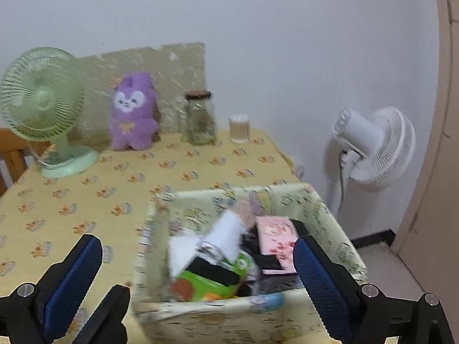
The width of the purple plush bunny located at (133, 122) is 0.129 m.
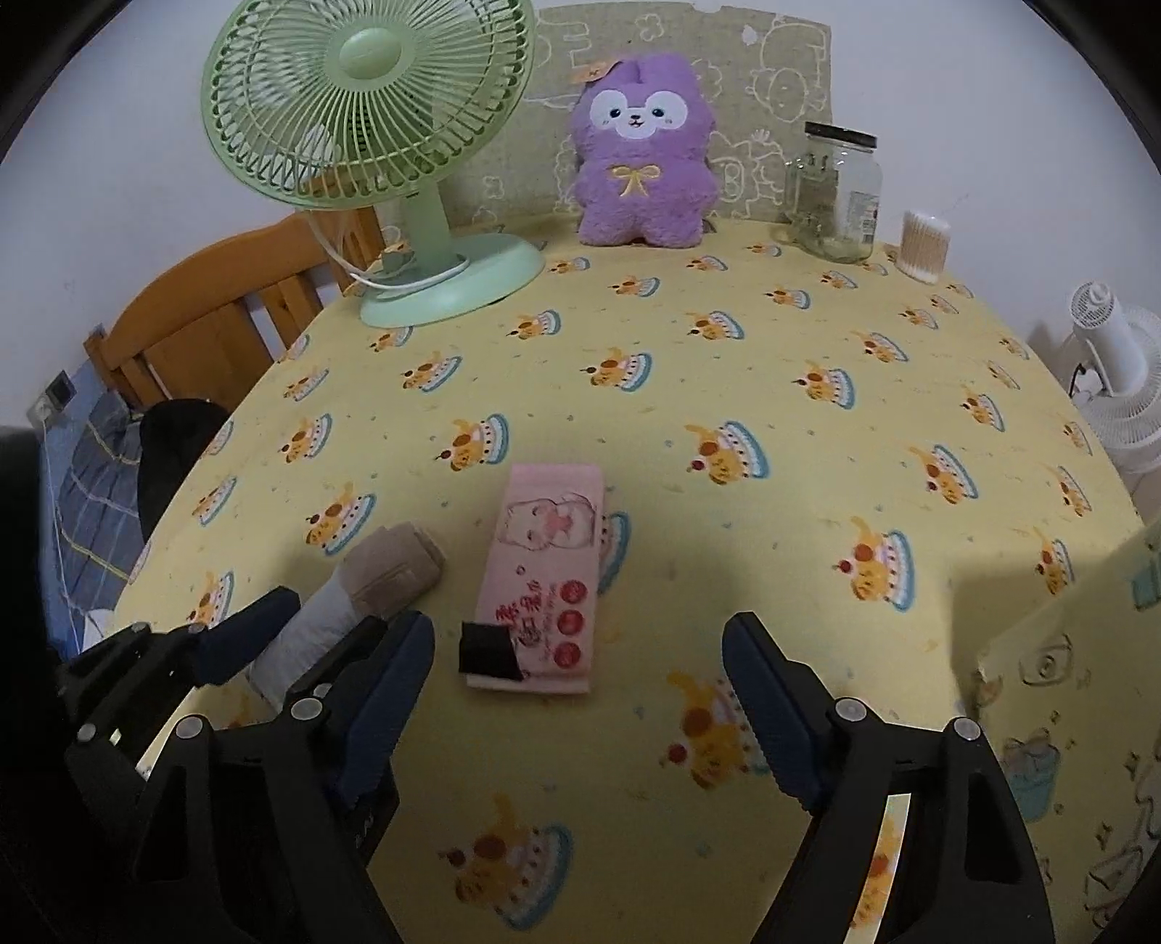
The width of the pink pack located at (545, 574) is 0.040 m.
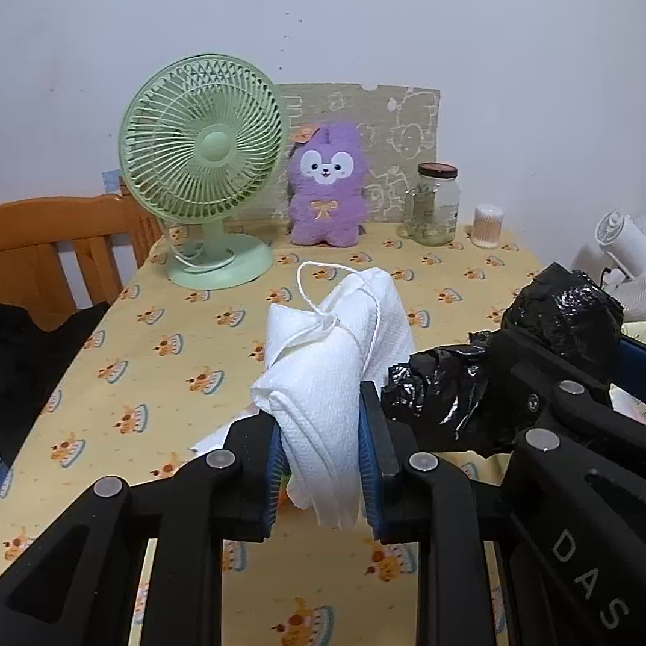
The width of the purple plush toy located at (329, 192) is 0.132 m.
